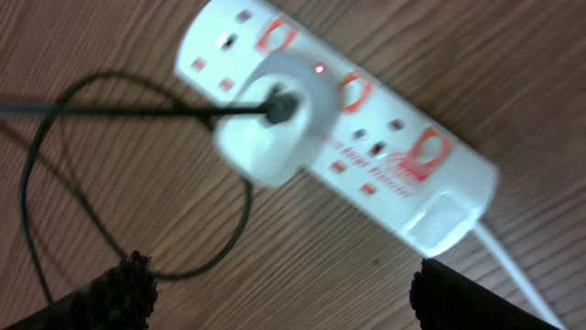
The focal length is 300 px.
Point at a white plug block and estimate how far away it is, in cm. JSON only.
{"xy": [385, 156], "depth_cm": 17.1}
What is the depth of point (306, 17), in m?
0.189
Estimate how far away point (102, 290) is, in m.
0.069
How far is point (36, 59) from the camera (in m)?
0.247
